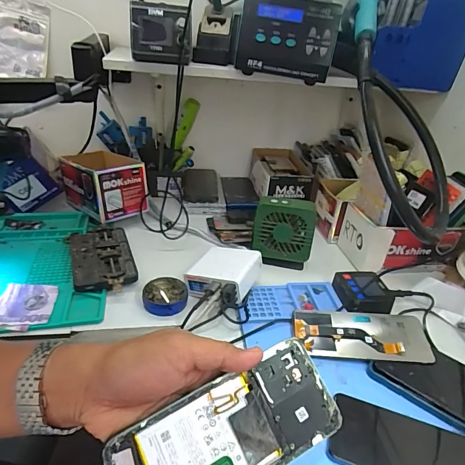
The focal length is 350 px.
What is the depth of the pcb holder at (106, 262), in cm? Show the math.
Edges: (71, 264), (132, 255)
True size: about 9.7 cm
Size in pixels = sqrt((132 - 71)^2 + (264 - 255)^2) = 62 px
Distance from the camera = focal length * true size / size in pixels = 350 * 9.7 / 62 = 54.8 cm
